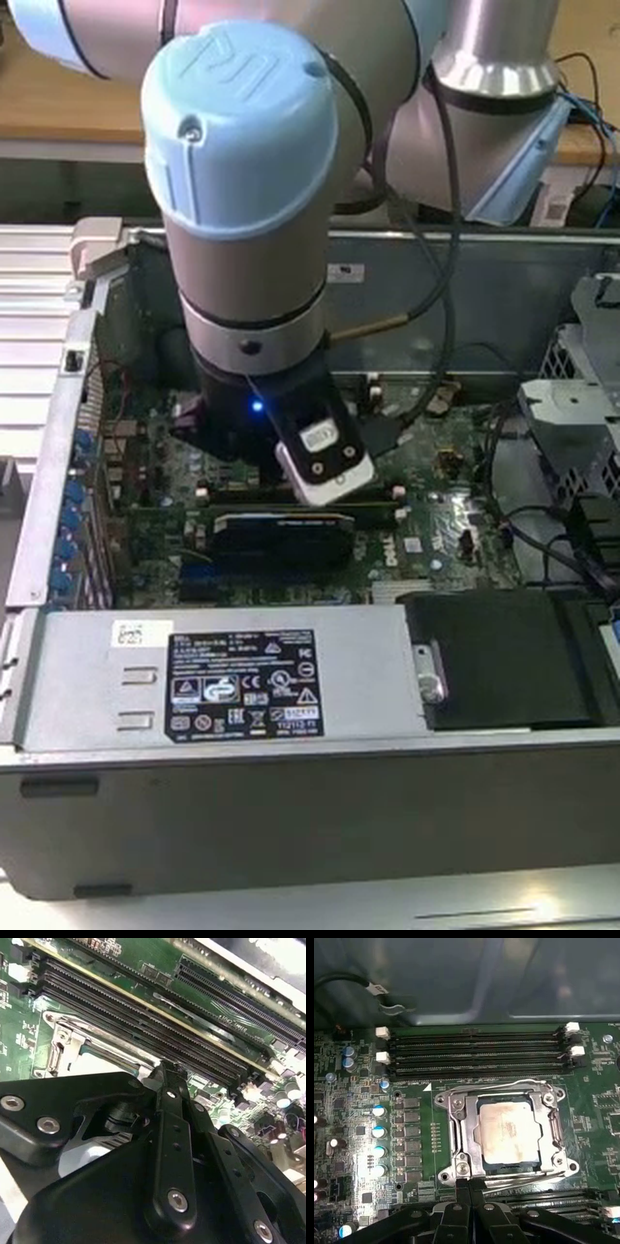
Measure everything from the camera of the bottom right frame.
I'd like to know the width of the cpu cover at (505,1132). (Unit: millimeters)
45 millimeters.

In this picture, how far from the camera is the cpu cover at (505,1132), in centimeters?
18.1 centimeters.

